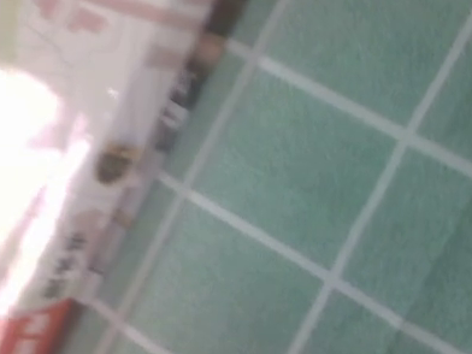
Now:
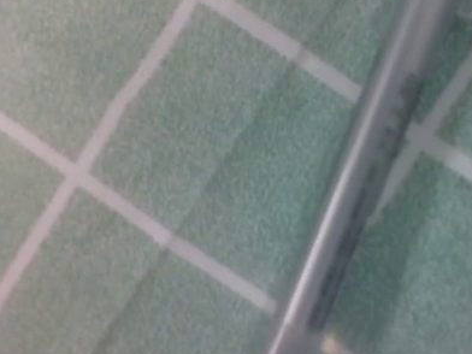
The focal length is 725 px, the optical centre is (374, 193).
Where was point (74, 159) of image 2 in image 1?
[329, 269]
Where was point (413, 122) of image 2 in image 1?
out of view
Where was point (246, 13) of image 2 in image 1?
[443, 151]
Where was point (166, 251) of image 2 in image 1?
[400, 332]
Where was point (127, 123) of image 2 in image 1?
[364, 239]
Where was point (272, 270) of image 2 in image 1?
out of view
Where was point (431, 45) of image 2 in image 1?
out of view
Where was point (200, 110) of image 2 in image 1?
[415, 225]
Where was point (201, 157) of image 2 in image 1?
[419, 260]
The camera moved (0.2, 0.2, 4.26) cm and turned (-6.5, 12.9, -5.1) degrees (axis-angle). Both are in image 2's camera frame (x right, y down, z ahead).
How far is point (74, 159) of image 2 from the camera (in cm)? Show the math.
Same point in image 1: (329, 269)
Lens distortion: small
Corrected for the turn = (329, 269) rotated by (6.5, -12.9, 5.1) degrees = (157, 176)
Parallax in x = 157 - 74 = 83 px
Pixels from centre = 157 - 374 = -217 px
Depth = (focal length * move right - pixels from centre * move ahead) / parallax = (725 * 0.2 - (-217) * 4.26) / 83 = (145 - (-924.42)) / 83 = 1069.42 / 83 = 12.9 cm
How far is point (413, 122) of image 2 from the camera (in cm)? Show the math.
Same point in image 1: out of view, so can't triangulate
Estimated depth ~ 12.8 cm
